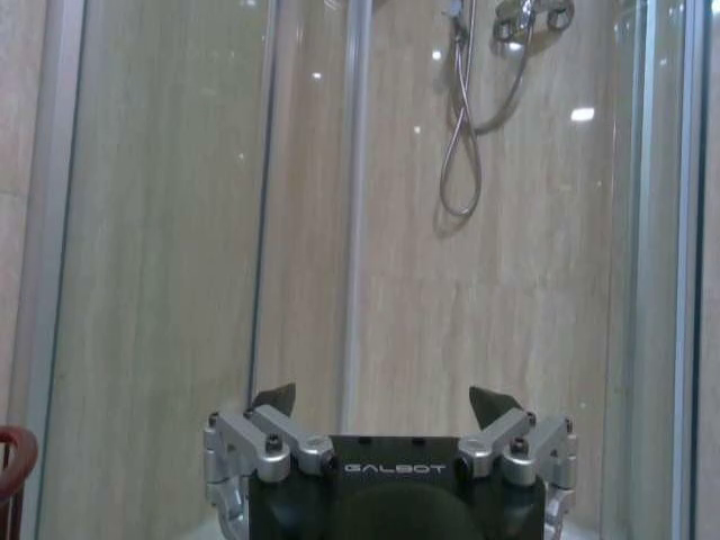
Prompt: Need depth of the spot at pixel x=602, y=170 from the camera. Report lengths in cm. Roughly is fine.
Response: Approximately 99 cm.

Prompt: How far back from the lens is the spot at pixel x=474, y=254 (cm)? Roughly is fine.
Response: Approximately 111 cm.

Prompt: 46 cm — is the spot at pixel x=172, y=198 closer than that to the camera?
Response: No.

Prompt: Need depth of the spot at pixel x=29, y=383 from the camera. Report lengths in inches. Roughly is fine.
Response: Approximately 22 in.

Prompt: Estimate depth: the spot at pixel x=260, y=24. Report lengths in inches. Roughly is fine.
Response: Approximately 36 in.

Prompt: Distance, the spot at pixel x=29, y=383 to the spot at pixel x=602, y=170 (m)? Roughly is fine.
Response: Approximately 1.27 m.

